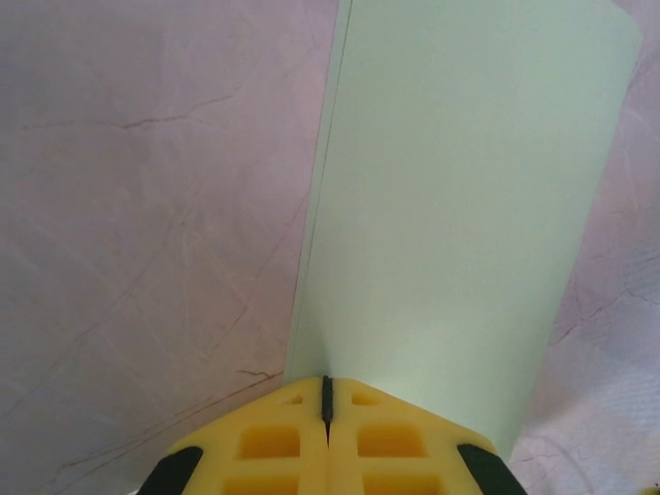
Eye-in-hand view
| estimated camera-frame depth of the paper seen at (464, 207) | 10 centimetres |
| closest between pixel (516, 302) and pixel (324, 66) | pixel (324, 66) |
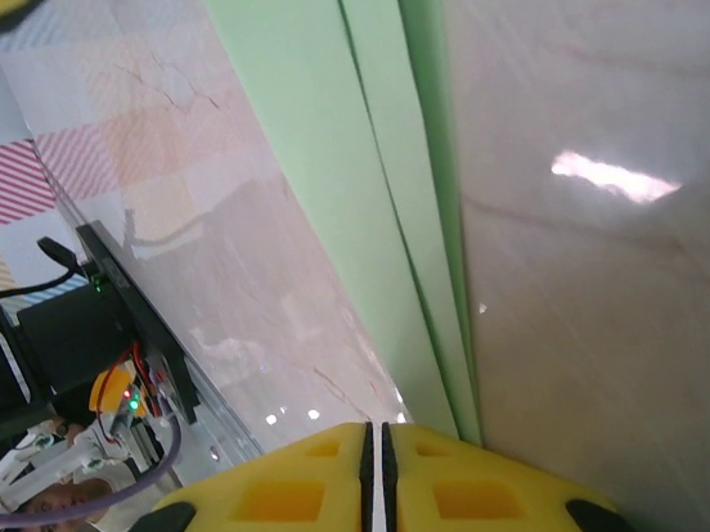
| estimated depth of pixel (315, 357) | 12 centimetres |
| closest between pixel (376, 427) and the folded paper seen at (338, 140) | the folded paper seen at (338, 140) |
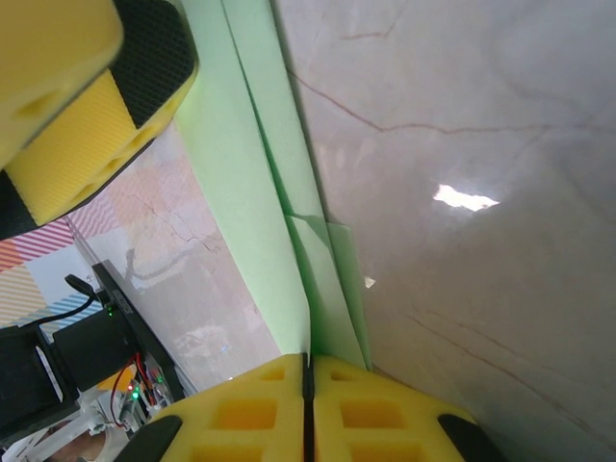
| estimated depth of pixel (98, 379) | 34 centimetres |
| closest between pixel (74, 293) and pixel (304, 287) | pixel (304, 287) |
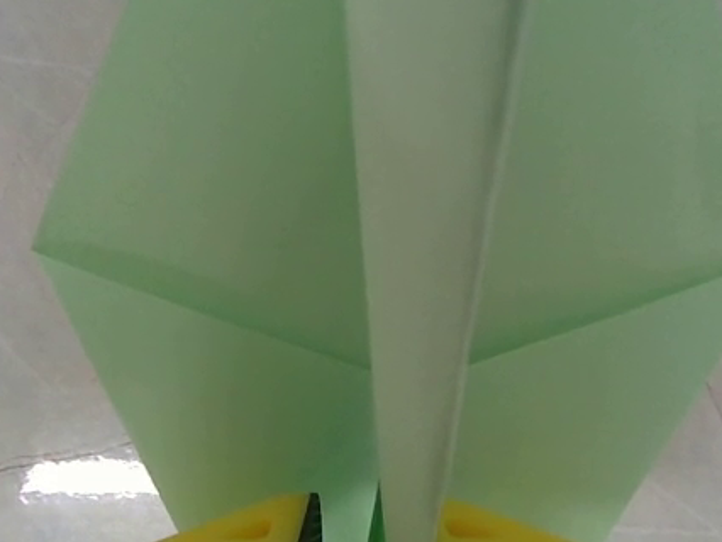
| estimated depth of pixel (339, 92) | 9 centimetres |
